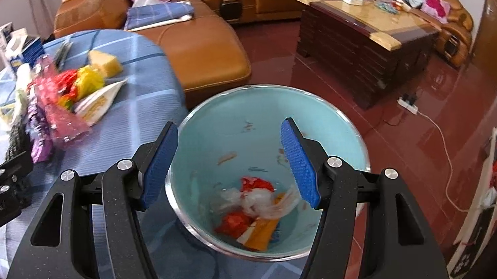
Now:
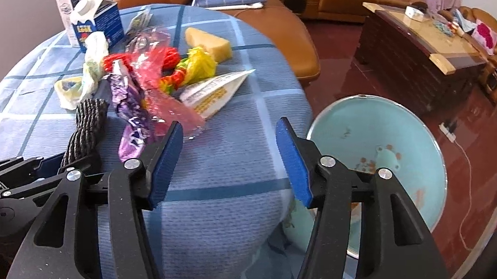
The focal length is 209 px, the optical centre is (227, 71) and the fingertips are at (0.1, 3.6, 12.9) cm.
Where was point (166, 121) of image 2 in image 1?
[57, 128]
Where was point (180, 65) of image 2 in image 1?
[75, 82]
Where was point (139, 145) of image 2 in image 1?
[41, 147]
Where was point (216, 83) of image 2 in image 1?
[98, 94]
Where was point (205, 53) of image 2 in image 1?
[92, 70]
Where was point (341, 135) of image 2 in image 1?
[241, 129]
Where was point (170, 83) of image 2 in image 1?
[69, 98]
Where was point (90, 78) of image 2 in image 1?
[19, 103]
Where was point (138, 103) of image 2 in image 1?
[43, 116]
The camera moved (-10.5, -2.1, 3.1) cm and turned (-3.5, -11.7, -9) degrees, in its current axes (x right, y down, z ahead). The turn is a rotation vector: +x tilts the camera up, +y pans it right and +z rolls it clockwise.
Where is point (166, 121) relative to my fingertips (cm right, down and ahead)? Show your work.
Same point in image 1: (57, 128)
Lens distortion: too large to triangulate
Depth ≈ 18.0 cm
Right of the camera ≈ -5.5 cm
Down from the camera ≈ 4.6 cm
Offset = (right, down, depth) − fingertips = (-5.5, 4.6, 18.0) − (0.1, 3.6, 12.9) = (-5.6, 1.0, 5.1) cm
Between the fingers? no
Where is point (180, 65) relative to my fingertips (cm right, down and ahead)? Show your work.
Same point in image 1: (75, 82)
Lens distortion: too large to triangulate
Depth ≈ 24.2 cm
Right of the camera = (x − centre x) × depth ÷ focal length = (180 − 227) × 24.2 ÷ 209 = -5.4 cm
Down from the camera = (y − centre y) × depth ÷ focal length = (65 − 71) × 24.2 ÷ 209 = -0.7 cm
Offset = (right, down, depth) − fingertips = (-5.4, -0.7, 24.2) − (0.1, 3.6, 12.9) = (-5.5, -4.3, 11.3) cm
Between the fingers? no
